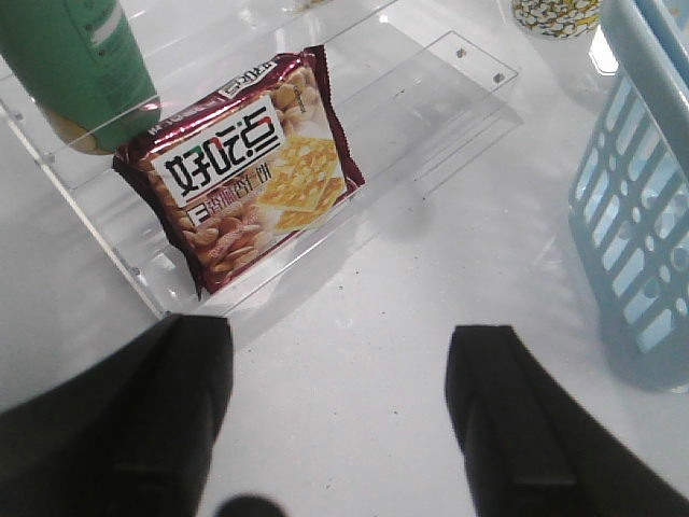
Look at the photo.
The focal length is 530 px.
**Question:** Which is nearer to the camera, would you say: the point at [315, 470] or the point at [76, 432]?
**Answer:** point at [76, 432]

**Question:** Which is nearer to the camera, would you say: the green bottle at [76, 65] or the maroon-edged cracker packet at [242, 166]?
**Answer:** green bottle

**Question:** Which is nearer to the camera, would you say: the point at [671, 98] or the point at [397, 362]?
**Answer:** point at [671, 98]

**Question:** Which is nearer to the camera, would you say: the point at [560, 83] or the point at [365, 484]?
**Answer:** point at [365, 484]

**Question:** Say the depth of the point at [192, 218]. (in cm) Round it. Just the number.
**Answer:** 32

